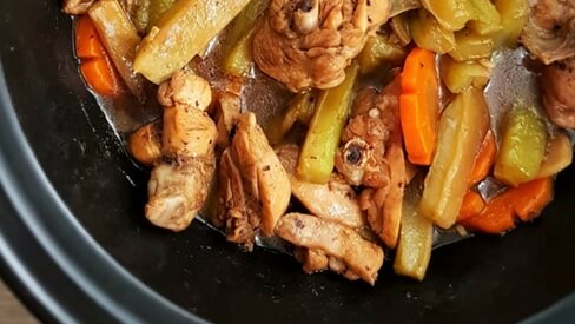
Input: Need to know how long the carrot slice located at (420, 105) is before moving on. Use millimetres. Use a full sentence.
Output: Lengthwise, the carrot slice located at (420, 105) comes in at around 37 mm.
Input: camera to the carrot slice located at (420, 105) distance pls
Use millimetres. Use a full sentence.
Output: The carrot slice located at (420, 105) lies at roughly 490 mm from the camera.
